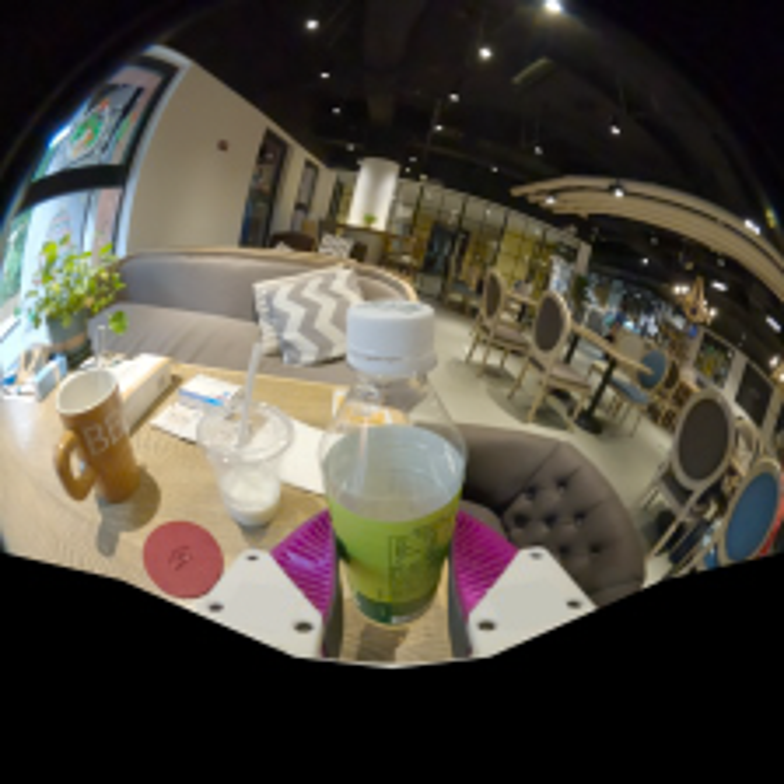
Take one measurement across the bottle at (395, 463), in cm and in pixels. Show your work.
Actual size ≈ 4.5 cm
Opposite edges: (323, 463), (463, 463)
Apparent size = 463 − 323 = 140 px
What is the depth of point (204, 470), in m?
0.308
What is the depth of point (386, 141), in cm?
362.4
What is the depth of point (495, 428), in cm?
73.7
